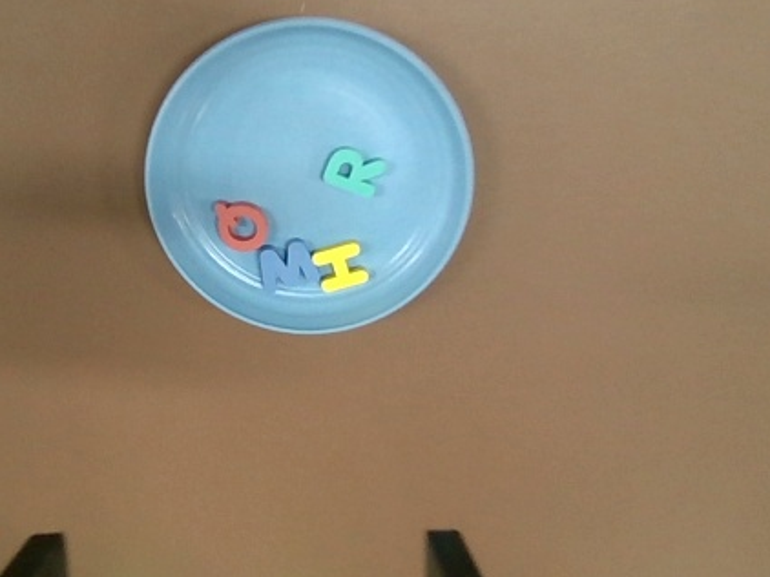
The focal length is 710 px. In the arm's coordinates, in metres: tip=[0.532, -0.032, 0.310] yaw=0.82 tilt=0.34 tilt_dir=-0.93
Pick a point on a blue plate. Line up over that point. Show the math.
Blue plate: at (292, 92)
Where the gripper would land: (301, 172)
Gap right in the picture ~ -0.005 m
Gap up in the picture ~ 0.050 m
Picture right, in the arm's axes = (cos(yaw), sin(yaw)) = (cos(0.82), sin(0.82)) = (0.682, 0.731)
Picture up, in the arm's axes = (-sin(yaw), cos(yaw)) = (-0.731, 0.682)
Move = gap right * picture right + gap up * picture up = -0.005 * (0.682, 0.731) + 0.050 * (-0.731, 0.682) = (-0.040, 0.030) m
Target = tip + move = (0.532, -0.032) + (-0.040, 0.030) = (0.492, -0.002) m
Distance to move = sqrt((-0.040)**2 + 0.030**2) = 0.050 m
Lined up already (within 0.02 m)? 0.050 >= 0.02, so no
